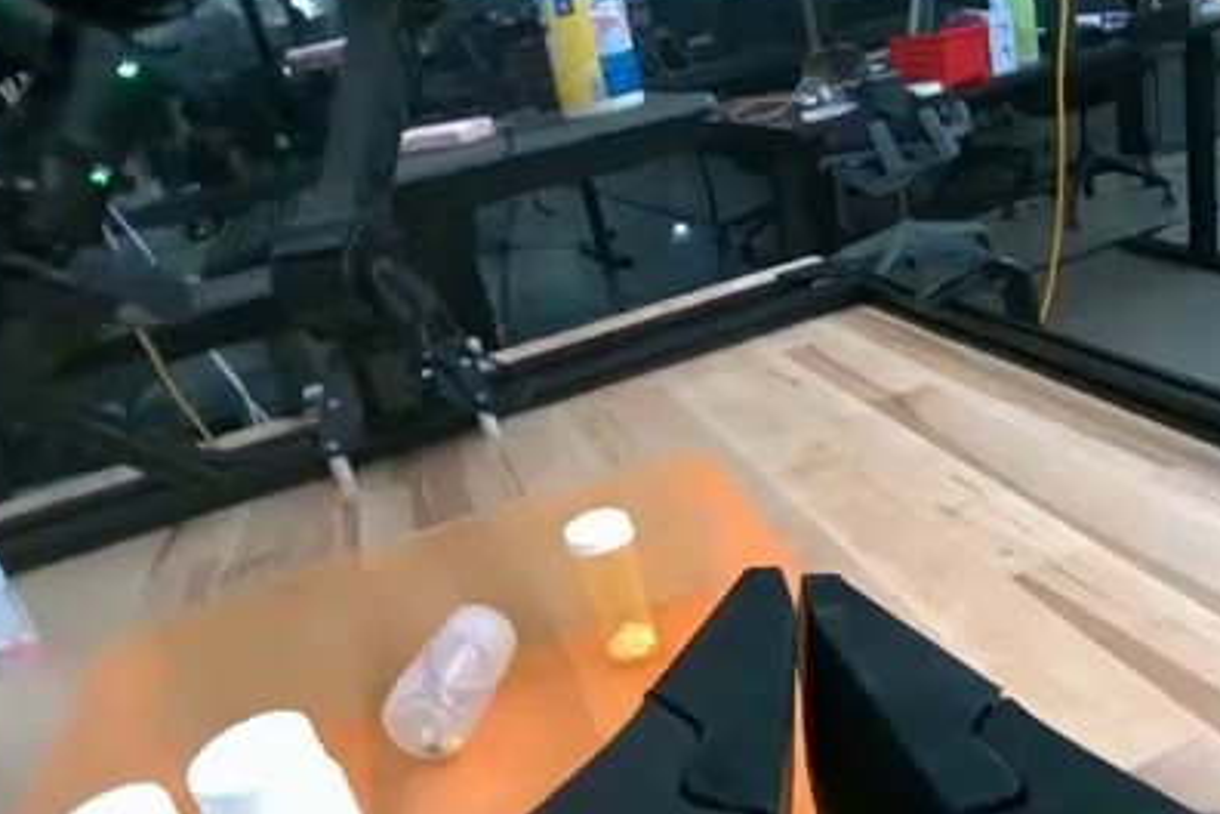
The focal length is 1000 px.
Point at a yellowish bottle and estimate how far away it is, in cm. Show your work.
Location: (602, 531)
Opposite edges: (591, 510), (640, 657)
Span in the image = sqrt((640 - 591)**2 + (657 - 510)**2) = 155 px
True span ~ 6.7 cm
Depth = focal length * true span / span in the image = 1000 * 6.7 / 155 = 43.2 cm
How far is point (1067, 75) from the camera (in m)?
2.919
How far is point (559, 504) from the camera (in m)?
0.437
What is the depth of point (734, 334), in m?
0.806
